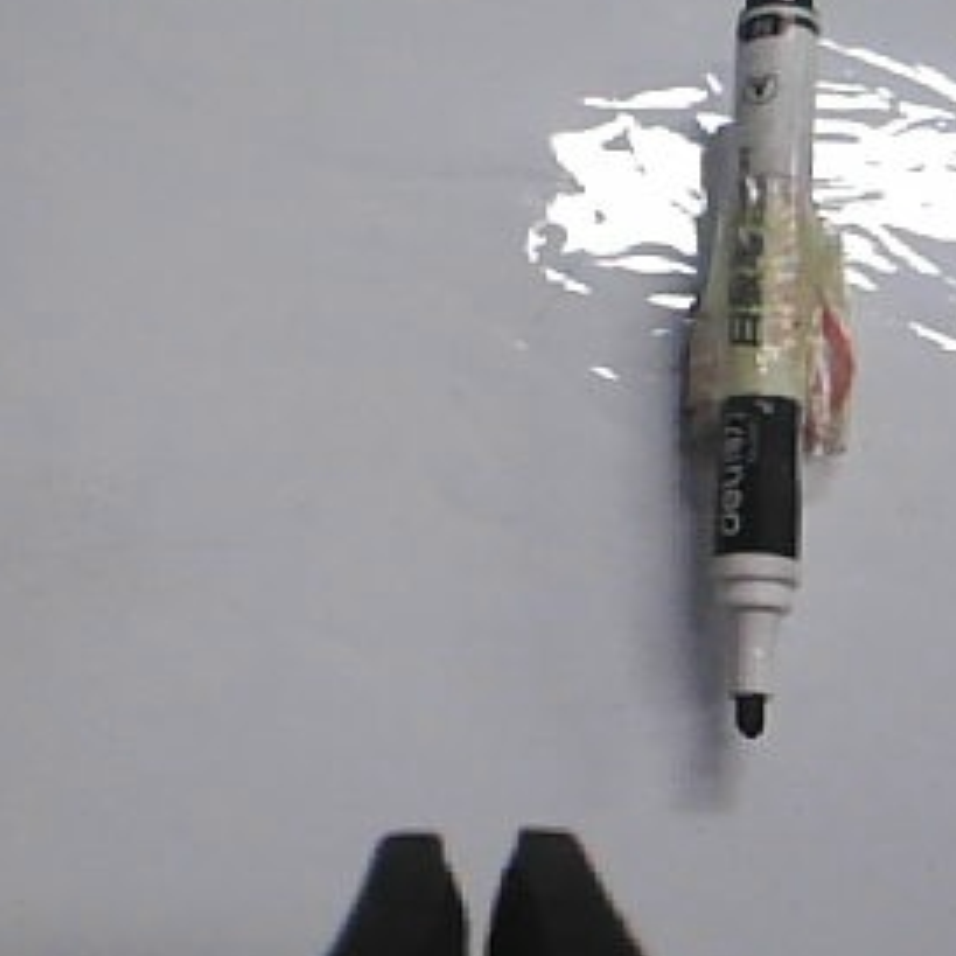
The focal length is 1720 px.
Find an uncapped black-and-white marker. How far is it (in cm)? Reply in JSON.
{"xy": [754, 379], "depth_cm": 29.4}
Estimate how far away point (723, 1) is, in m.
0.348
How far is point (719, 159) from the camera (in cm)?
33.6
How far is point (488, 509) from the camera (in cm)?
31.2
